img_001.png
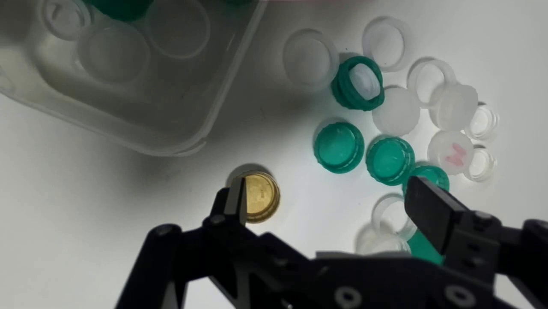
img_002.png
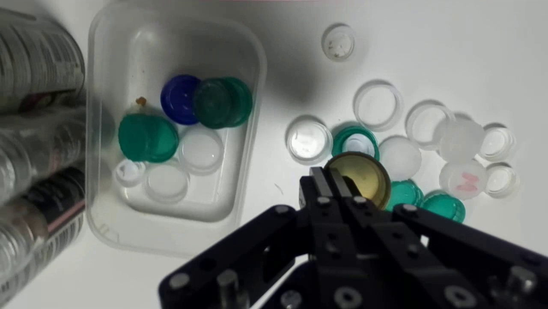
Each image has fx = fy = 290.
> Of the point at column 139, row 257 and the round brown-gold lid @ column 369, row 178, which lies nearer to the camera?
round brown-gold lid @ column 369, row 178
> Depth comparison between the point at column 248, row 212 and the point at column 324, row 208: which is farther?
point at column 248, row 212
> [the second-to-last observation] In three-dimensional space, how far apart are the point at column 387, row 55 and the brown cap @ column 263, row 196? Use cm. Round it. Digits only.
15
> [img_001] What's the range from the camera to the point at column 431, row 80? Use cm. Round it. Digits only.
25
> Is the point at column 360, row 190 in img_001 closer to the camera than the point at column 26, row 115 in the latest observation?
no
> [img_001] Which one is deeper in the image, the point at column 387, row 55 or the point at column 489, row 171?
point at column 489, row 171
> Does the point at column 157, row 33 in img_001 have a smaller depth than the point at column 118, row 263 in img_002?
yes
